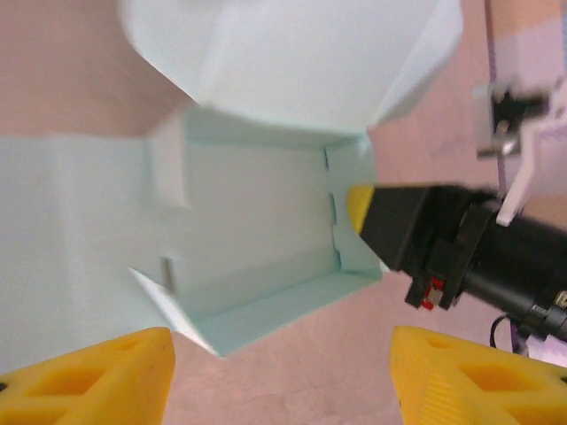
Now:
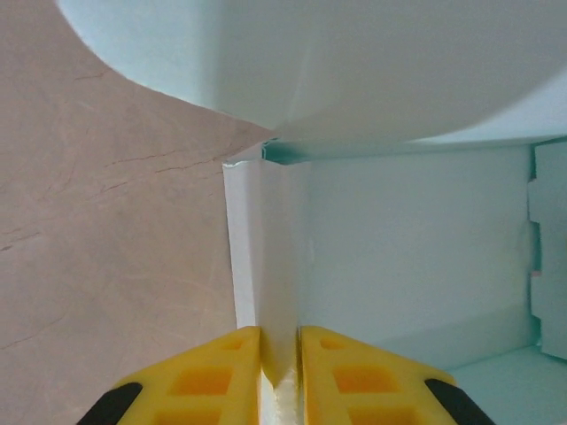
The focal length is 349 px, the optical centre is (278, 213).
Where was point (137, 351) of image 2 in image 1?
[103, 276]
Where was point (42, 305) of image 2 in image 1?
[40, 246]
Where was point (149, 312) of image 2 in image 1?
[110, 250]
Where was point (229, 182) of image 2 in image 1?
[157, 168]
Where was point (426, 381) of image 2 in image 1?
on the gripper
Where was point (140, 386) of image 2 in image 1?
on the gripper
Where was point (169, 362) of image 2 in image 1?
on the gripper
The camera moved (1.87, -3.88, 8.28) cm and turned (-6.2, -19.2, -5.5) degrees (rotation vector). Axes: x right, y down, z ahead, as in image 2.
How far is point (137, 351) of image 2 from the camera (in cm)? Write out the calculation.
In image 1: (103, 276)
Lens distortion: small
Corrected for the turn = (103, 276) rotated by (6.2, 19.2, 5.5) degrees = (231, 223)
Shift in y = 223 - 351 = -128 px
Pixels from centre = 223 - 213 = 10 px
Depth = (focal length · move down - pixels from centre · move ahead) / shift = (349 · (-3.88) - 10 · 8.28) / (-128) = (-1354.12 - 82.8) / (-128) = -1436.92 / (-128) = 11.2 cm
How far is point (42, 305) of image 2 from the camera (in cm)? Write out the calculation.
In image 1: (40, 246)
Lens distortion: small
Corrected for the turn = (40, 246) rotated by (6.2, 19.2, 5.5) degrees = (184, 191)
Shift in x = 184 - 42 = 142 px
Pixels from centre = 184 - 278 = -94 px
Depth = (focal length · move right - pixels from centre · move ahead) / shift = (349 · 1.87 - (-94) · 8.28) / 142 = (652.63 - (-778.32)) / 142 = 1430.95 / 142 = 10.1 cm
